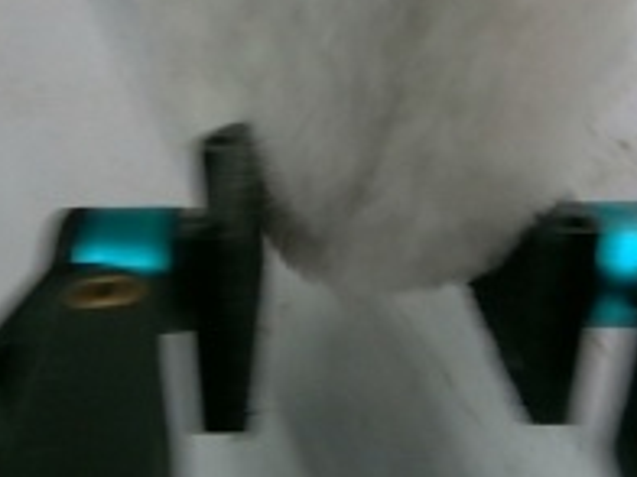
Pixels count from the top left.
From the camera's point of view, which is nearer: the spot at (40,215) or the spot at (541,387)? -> The spot at (541,387)
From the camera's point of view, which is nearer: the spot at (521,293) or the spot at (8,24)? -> The spot at (521,293)
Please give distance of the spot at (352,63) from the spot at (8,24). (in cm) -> 13.2 cm
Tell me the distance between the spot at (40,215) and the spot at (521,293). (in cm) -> 10.1 cm
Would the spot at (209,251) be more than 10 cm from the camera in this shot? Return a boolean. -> False
